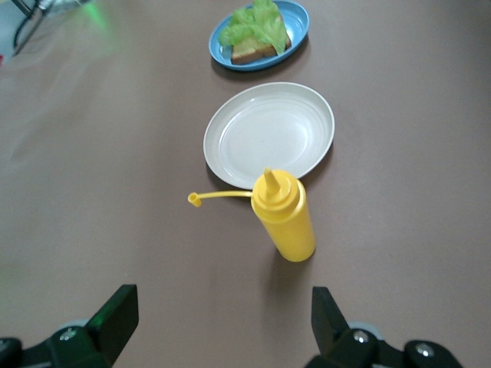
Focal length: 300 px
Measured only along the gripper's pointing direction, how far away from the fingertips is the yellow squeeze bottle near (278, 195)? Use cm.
Approx. 7.7 cm
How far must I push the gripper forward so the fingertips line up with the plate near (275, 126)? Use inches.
Approx. 12.4 in
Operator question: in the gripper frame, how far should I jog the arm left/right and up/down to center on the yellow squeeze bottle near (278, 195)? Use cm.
Right: 3.6 cm; up: 4.3 cm
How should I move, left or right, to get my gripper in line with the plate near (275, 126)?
Right
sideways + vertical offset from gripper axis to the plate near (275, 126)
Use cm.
Right: 5.7 cm; up: 11.6 cm
